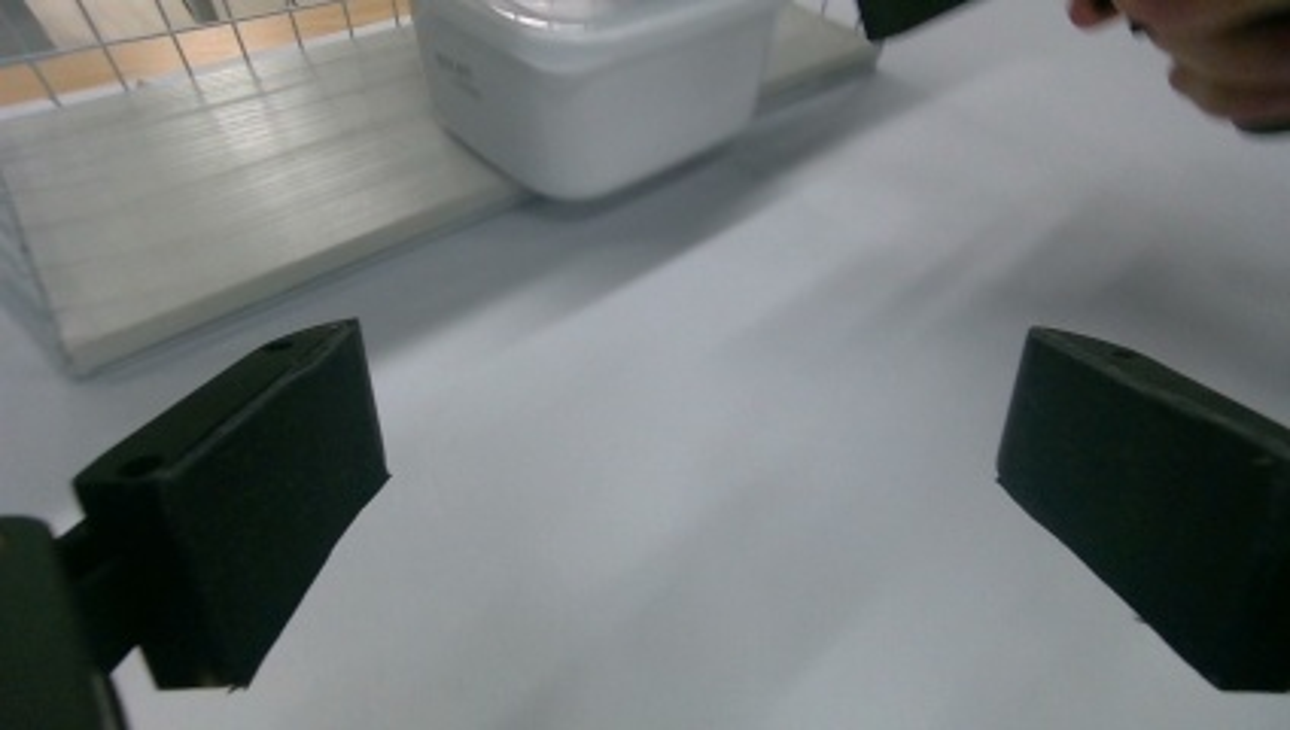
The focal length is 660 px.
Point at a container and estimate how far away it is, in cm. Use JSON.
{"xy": [588, 89], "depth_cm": 21.5}
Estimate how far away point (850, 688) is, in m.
0.153
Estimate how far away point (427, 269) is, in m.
0.241
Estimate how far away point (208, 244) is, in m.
0.220
